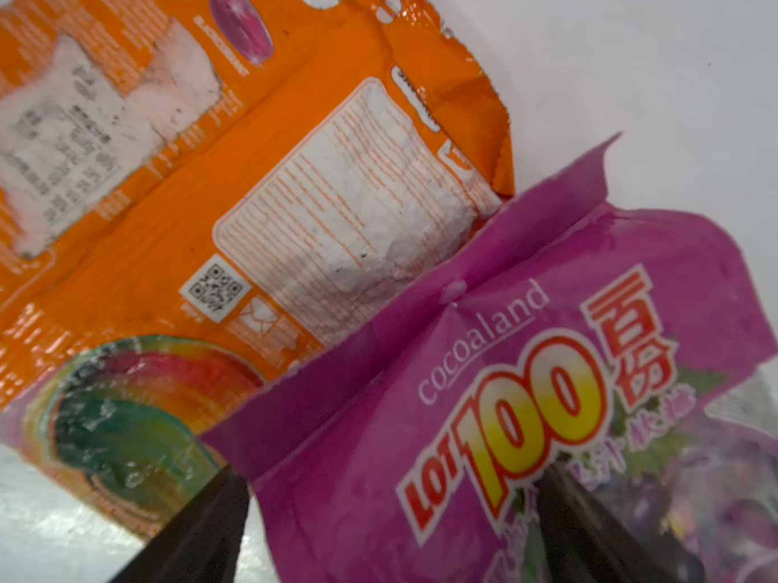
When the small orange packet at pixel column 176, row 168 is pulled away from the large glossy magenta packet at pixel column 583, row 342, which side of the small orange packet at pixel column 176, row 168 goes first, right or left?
Left.
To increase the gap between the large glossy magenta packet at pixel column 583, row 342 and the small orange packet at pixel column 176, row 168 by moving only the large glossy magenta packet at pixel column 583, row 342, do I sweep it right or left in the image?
Right.
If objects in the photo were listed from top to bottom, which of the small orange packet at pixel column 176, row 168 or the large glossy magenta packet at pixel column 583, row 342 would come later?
The large glossy magenta packet.
